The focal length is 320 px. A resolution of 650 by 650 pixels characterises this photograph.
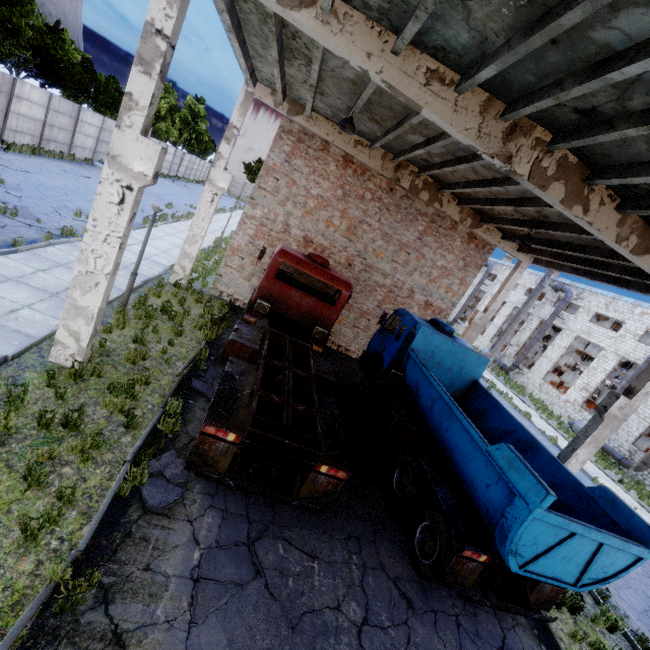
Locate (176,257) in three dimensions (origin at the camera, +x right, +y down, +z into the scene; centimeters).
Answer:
(-747, -339, 1631)

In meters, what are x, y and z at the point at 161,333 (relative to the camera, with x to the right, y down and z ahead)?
(-4.85, 0.26, 9.67)

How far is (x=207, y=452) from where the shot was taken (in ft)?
18.0

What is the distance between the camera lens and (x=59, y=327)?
653 centimetres

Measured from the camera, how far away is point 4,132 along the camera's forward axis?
1853 cm

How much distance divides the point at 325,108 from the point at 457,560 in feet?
41.3

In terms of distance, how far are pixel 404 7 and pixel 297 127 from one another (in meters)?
8.52

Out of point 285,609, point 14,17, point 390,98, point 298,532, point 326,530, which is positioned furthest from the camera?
point 14,17

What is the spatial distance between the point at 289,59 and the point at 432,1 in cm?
554

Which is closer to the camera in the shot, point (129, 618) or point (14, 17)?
point (129, 618)

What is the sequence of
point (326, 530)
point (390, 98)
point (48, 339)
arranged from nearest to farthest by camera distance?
1. point (326, 530)
2. point (48, 339)
3. point (390, 98)

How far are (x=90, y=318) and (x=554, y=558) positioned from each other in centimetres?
948

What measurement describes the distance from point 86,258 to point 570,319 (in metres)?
37.8

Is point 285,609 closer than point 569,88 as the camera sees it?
No

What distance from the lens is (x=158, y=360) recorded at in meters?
8.52

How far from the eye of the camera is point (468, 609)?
639cm

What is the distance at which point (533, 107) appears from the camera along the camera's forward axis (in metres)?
5.10

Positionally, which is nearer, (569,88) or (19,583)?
(19,583)

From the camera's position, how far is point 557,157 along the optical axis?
20.5ft

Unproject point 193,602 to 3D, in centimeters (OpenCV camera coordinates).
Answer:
(-176, 373, 436)

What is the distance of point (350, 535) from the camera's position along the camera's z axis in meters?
6.57

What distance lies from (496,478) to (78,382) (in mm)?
8269

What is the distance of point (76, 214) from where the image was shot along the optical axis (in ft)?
47.6
